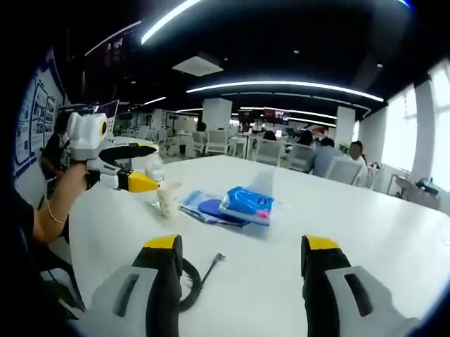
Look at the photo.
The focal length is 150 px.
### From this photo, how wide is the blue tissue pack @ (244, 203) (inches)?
2.7 inches

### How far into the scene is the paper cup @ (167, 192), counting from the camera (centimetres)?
33.0 centimetres

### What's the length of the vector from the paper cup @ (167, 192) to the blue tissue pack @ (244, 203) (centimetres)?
18.6 centimetres

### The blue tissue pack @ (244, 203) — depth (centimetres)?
33.8 centimetres

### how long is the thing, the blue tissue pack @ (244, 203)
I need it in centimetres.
12.3 centimetres

